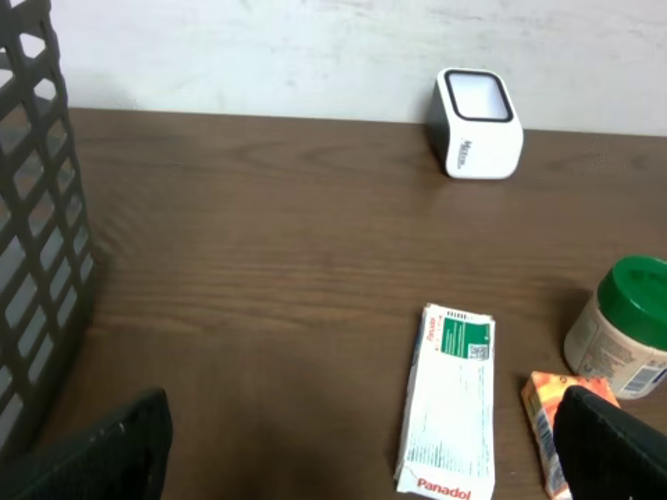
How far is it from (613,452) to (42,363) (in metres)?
0.274

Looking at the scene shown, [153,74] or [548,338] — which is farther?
[153,74]

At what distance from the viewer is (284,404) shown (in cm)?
29.4

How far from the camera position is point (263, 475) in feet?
0.854

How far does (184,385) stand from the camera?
30.2cm

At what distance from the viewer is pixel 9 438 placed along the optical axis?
226mm

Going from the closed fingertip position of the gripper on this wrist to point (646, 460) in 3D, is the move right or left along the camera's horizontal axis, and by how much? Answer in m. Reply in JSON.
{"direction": "right", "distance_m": 0.040}

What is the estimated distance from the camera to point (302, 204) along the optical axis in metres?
0.460

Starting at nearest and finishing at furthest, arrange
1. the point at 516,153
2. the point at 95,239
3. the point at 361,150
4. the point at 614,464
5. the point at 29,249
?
the point at 614,464
the point at 29,249
the point at 95,239
the point at 516,153
the point at 361,150

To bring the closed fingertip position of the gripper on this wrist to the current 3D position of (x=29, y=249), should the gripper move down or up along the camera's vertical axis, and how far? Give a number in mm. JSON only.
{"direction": "up", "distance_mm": 34}

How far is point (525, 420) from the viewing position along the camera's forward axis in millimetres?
293

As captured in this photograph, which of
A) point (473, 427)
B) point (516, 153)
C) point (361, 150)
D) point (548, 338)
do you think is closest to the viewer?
point (473, 427)

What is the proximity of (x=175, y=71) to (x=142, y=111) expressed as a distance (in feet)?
0.229

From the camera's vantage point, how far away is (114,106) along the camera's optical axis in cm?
58.9

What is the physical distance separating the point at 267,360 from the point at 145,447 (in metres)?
0.235

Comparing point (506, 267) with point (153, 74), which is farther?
point (153, 74)

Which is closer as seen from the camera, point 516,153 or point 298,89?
point 516,153

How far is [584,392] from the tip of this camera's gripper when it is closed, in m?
0.045

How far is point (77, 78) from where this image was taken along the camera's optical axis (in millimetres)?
563

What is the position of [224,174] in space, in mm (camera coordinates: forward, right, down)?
(492, -116, -81)

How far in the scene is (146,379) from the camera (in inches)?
11.92

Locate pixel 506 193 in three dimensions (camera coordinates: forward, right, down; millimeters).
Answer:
(504, 198, -64)

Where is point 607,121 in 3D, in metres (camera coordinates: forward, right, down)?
(0.640, 0.408, -0.191)

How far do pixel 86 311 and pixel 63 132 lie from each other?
12.5cm

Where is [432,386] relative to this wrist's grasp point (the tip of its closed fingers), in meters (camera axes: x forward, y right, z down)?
(0.189, 0.058, 0.053)

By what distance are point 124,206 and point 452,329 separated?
1.060 ft

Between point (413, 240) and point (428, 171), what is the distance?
0.135m
